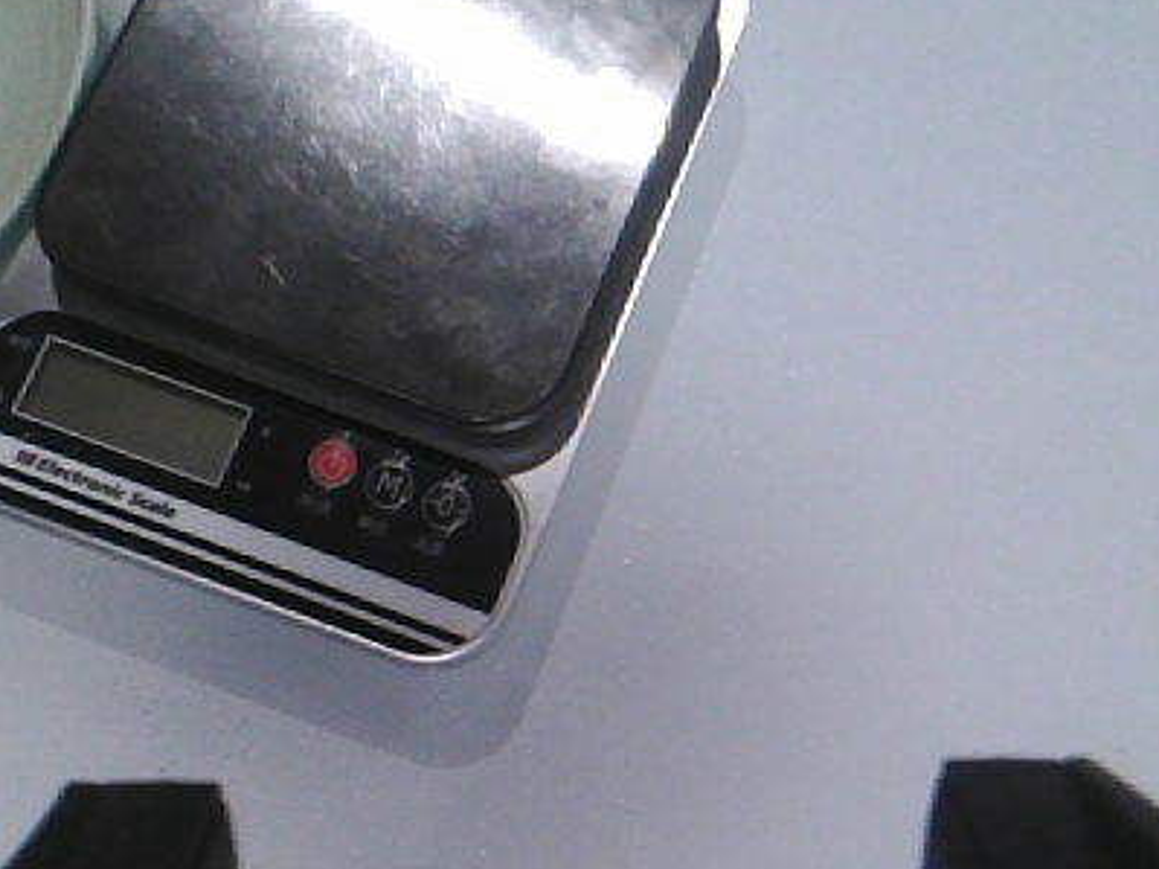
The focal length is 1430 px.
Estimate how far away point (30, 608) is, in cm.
35.5
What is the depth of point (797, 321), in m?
0.376
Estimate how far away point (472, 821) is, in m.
0.339
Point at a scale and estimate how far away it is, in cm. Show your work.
Position in the image: (364, 178)
Edge pixels: (78, 115), (618, 328)
Apparent size = sqrt((618 - 78)^2 + (328 - 115)^2) = 580 px
Actual size ≈ 14.2 cm
Depth = focal length * actual size / apparent size = 1430 * 14.2 / 580 = 35.0 cm
